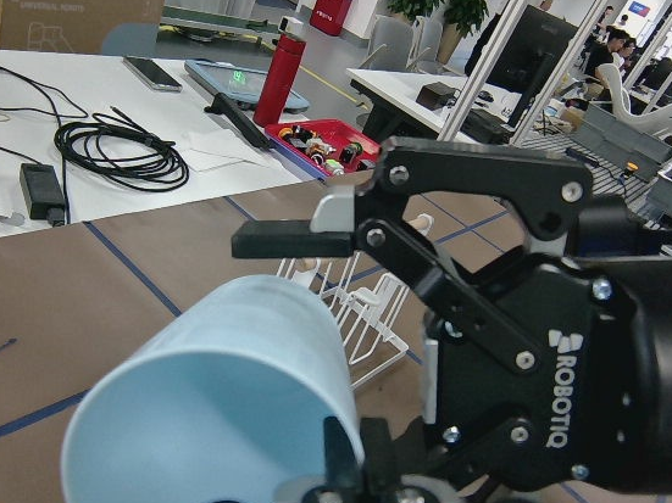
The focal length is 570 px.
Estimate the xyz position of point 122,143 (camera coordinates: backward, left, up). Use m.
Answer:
(-1.039, 0.396, 0.202)

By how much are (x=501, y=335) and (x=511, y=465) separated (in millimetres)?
45

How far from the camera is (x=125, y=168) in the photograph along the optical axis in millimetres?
960

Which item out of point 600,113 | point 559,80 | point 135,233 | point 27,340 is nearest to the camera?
point 27,340

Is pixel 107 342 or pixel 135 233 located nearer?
pixel 107 342

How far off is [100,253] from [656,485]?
0.629 m

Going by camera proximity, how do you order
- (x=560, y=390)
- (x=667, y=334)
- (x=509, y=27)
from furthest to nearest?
(x=509, y=27) > (x=560, y=390) > (x=667, y=334)

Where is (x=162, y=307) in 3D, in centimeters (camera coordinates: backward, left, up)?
(-63.4, 19.5, -6.3)

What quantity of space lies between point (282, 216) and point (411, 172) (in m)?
0.758

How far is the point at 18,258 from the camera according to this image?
605 millimetres

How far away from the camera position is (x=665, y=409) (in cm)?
14.7

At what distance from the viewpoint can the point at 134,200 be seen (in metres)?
0.918

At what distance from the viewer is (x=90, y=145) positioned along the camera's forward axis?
3.245 feet

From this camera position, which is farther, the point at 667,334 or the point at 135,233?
the point at 135,233

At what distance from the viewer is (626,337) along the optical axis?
0.521 ft

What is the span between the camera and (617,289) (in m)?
0.165

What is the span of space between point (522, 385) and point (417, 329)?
2.081 feet

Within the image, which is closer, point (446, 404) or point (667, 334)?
point (667, 334)

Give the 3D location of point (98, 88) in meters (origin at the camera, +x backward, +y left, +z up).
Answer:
(-1.192, 0.508, 0.349)

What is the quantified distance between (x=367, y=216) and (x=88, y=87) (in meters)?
1.194

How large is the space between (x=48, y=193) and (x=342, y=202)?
0.755 m

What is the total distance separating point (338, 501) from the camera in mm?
113

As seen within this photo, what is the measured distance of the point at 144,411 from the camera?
0.573 ft
